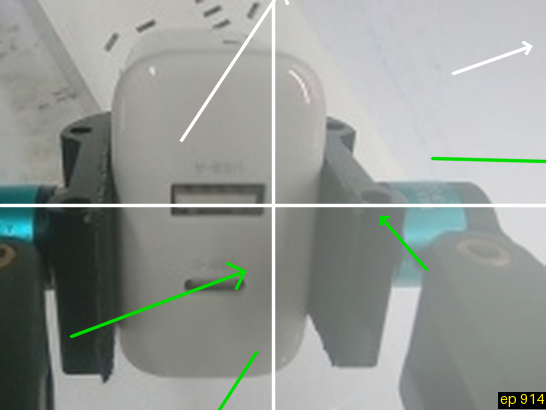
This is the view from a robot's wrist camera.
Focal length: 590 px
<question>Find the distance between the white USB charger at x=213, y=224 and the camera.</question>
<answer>about 93 mm</answer>
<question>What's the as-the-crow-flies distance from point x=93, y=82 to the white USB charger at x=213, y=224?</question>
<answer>about 132 mm</answer>
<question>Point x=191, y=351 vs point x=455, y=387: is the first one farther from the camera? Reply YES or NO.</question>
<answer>YES</answer>
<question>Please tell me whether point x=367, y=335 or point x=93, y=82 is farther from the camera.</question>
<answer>point x=93, y=82</answer>
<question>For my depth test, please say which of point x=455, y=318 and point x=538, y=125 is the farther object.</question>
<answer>point x=538, y=125</answer>
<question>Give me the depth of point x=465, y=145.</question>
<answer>about 277 mm</answer>
